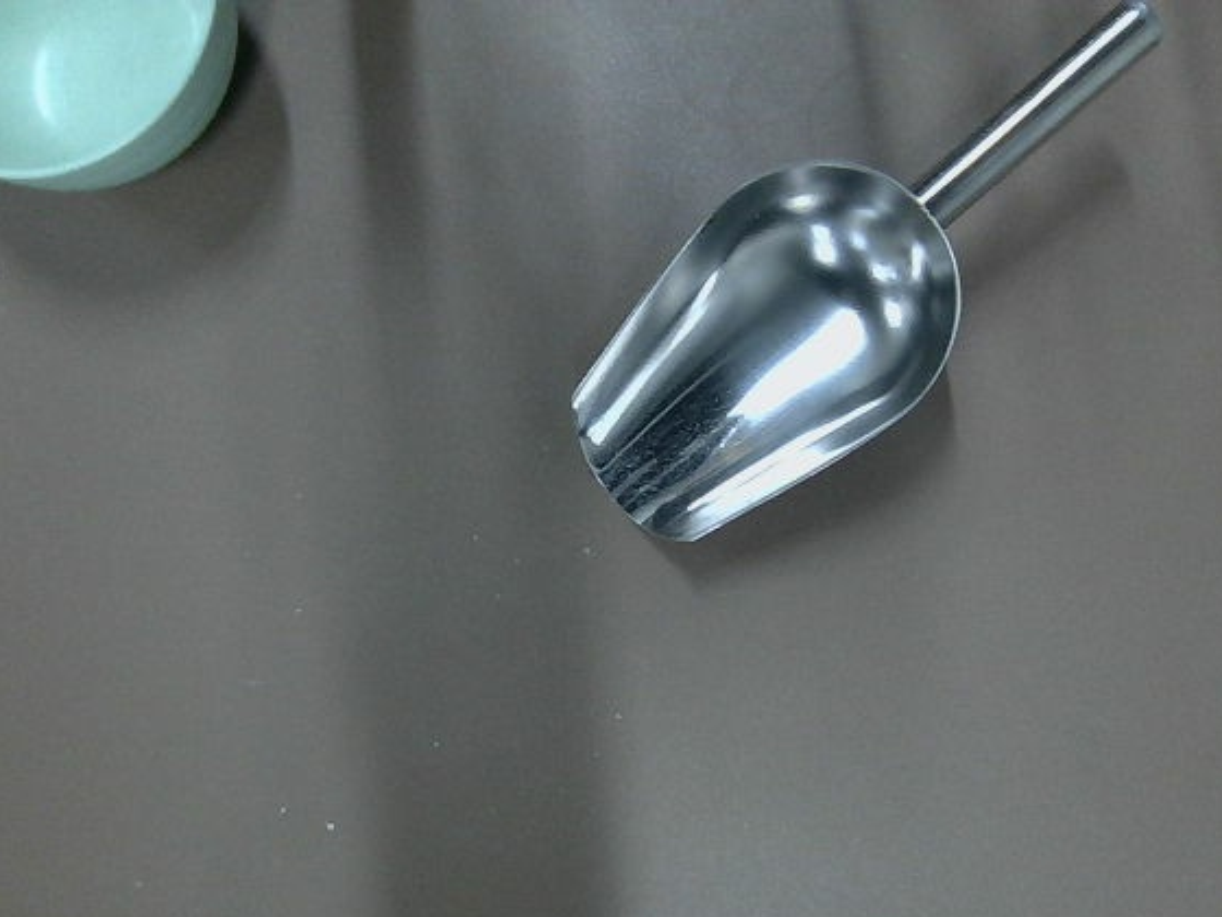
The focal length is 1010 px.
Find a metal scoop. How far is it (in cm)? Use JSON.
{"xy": [799, 326], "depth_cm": 35.2}
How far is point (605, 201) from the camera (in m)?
0.391
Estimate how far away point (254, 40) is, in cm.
40.8
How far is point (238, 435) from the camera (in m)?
0.396
